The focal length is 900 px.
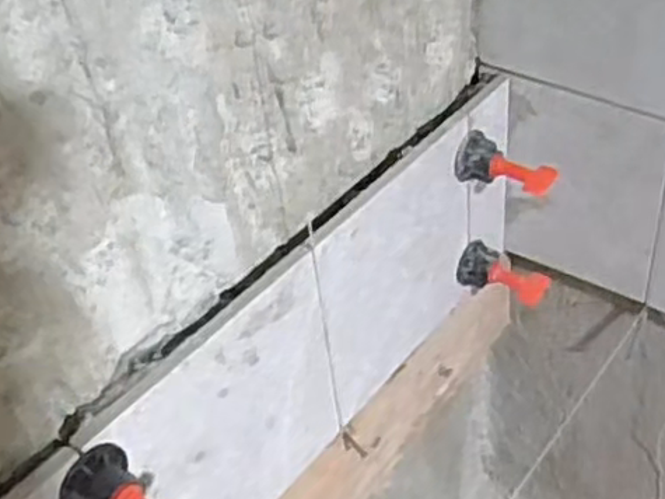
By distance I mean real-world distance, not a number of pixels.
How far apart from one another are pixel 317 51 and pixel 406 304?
0.188m

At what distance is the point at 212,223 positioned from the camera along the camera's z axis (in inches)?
17.40

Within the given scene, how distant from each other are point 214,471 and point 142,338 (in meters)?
0.089

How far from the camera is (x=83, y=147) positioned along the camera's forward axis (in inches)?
14.31

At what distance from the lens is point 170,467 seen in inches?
17.28

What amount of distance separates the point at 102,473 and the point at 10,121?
0.149 meters

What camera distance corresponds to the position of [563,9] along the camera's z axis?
21.18 inches

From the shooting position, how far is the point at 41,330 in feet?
1.252

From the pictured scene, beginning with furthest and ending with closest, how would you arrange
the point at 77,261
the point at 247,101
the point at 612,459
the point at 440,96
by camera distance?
the point at 612,459 > the point at 440,96 > the point at 247,101 > the point at 77,261

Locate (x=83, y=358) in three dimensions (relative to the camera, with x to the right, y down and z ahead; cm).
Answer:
(-10.6, 4.7, 40.4)

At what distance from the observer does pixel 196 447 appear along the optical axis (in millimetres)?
452

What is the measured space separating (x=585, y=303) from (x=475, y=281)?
0.393 feet

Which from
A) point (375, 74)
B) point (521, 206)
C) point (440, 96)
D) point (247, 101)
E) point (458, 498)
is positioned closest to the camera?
point (247, 101)

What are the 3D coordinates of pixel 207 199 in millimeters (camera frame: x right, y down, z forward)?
(-57, -23, 432)

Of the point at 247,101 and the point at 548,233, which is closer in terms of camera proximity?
the point at 247,101

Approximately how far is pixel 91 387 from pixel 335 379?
0.546ft

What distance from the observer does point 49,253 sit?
371 millimetres

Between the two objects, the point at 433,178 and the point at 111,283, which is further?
the point at 433,178

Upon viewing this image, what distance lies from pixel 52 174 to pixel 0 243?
3.1cm

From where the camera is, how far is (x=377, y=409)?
603mm

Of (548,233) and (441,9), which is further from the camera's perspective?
(548,233)

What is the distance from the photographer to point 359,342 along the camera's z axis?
21.51 inches

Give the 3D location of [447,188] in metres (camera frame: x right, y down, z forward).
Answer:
(0.072, -0.038, 0.563)
